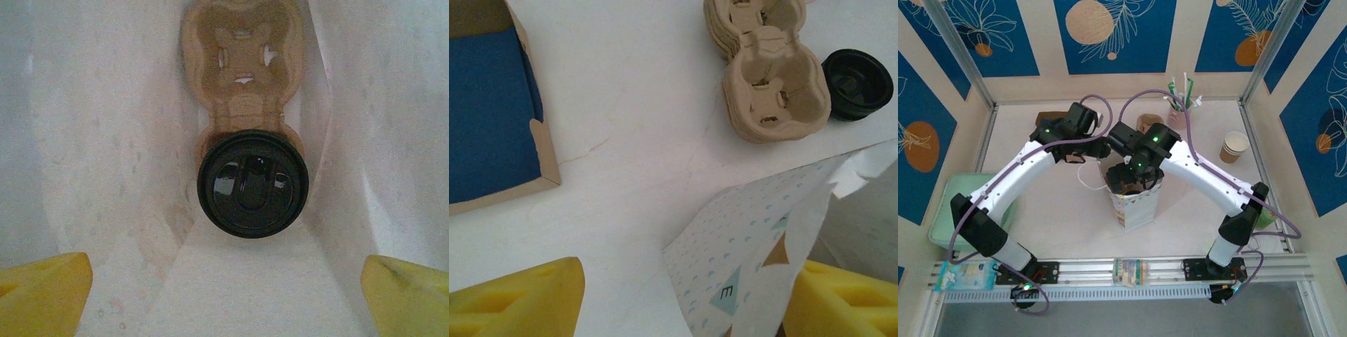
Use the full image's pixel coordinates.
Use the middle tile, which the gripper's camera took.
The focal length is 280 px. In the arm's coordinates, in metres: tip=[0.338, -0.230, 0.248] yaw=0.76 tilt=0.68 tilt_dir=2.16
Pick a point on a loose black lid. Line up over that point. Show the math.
Loose black lid: at (857, 84)
Where the gripper would land: (650, 243)
Offset right in the picture ≈ 0.268 m
Offset up in the picture ≈ 0.198 m
Picture right, in the arm's axes = (cos(yaw), sin(yaw)) = (cos(0.76), sin(0.76)) = (0.725, 0.689)
Picture up, in the arm's axes = (-sin(yaw), cos(yaw)) = (-0.689, 0.725)
Move = offset right * picture right + offset up * picture up = 0.268 * (0.725, 0.689) + 0.198 * (-0.689, 0.725) = (0.058, 0.328) m
Target = tip + move = (0.338, -0.230) + (0.058, 0.328) = (0.396, 0.098) m
Distance to move = sqrt(0.058^2 + 0.328^2) = 0.333 m
Lined up before moving (within 0.02 m)? 0.333 >= 0.02, so no
